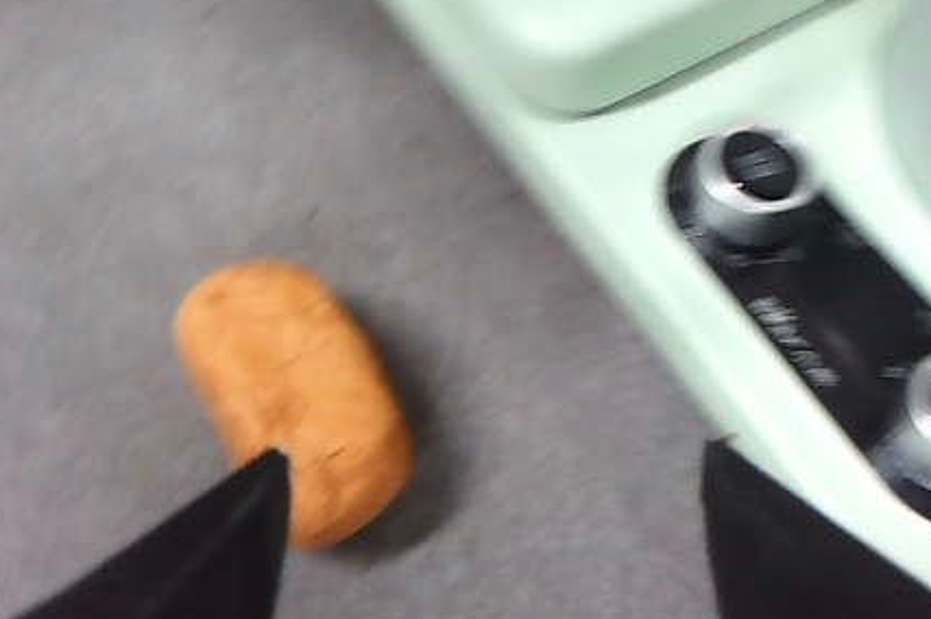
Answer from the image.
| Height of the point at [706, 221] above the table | 0.063 m |
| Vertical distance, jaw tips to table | 0.184 m |
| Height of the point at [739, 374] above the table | 0.056 m |
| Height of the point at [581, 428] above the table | 0.000 m |
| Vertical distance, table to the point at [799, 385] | 0.057 m |
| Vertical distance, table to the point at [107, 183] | 0.000 m |
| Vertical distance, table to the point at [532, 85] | 0.069 m |
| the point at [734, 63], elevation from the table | 0.058 m |
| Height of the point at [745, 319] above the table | 0.057 m |
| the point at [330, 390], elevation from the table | 0.046 m |
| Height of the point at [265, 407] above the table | 0.047 m |
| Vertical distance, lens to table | 0.304 m |
